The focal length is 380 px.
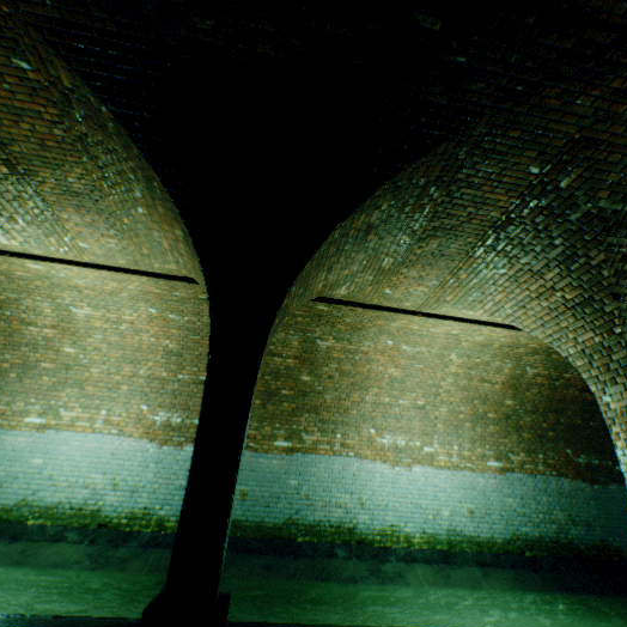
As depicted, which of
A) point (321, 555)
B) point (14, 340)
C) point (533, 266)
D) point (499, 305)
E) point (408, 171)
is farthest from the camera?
point (14, 340)

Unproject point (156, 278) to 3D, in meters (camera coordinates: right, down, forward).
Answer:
(-2.71, -0.62, 6.81)

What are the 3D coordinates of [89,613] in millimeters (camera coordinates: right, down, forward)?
(-2876, 3860, 5187)

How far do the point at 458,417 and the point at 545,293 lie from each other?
15.6 ft

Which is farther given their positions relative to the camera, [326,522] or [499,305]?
[326,522]

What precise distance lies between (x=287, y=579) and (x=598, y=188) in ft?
24.8

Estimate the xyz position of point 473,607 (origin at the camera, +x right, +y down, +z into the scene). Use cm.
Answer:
(273, 498, 645)

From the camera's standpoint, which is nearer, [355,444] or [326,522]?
[326,522]

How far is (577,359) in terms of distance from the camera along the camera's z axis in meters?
5.18

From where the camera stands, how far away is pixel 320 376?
28.7ft

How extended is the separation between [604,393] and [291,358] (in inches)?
225

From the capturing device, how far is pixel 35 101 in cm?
388

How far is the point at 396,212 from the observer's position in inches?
179

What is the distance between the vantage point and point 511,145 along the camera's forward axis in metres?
3.69

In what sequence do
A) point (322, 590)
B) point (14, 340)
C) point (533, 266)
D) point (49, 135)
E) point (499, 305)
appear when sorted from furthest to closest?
1. point (14, 340)
2. point (322, 590)
3. point (499, 305)
4. point (533, 266)
5. point (49, 135)

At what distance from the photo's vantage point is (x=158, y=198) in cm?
435

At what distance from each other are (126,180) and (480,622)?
7959 millimetres

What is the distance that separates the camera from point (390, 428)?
29.1ft

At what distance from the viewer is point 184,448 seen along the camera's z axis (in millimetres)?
8242

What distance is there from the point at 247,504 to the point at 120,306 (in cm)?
476

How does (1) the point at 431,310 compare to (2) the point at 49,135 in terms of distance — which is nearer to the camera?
(2) the point at 49,135

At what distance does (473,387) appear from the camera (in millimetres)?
8993

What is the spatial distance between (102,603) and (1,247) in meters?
5.62
